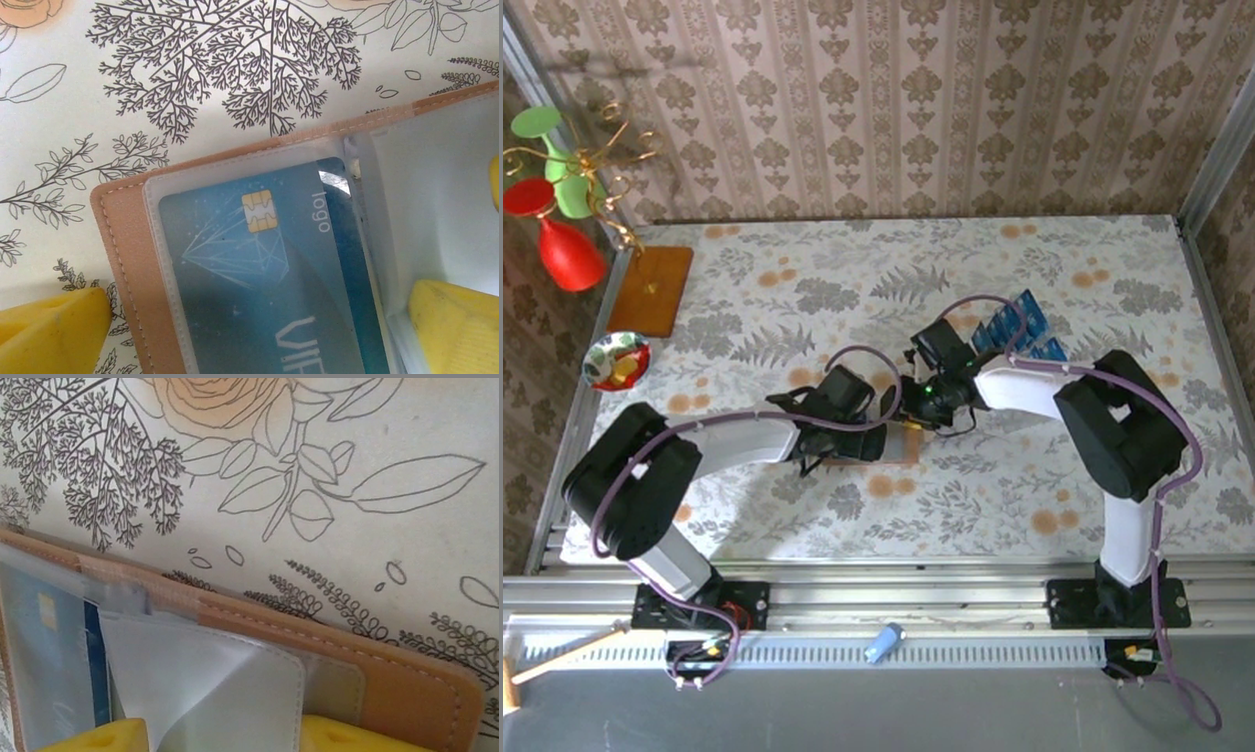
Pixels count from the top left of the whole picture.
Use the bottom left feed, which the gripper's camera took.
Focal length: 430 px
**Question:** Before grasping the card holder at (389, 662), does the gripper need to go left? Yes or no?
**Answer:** No

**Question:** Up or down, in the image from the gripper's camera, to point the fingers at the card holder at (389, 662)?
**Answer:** Up

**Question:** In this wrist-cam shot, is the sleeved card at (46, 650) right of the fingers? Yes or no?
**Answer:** No

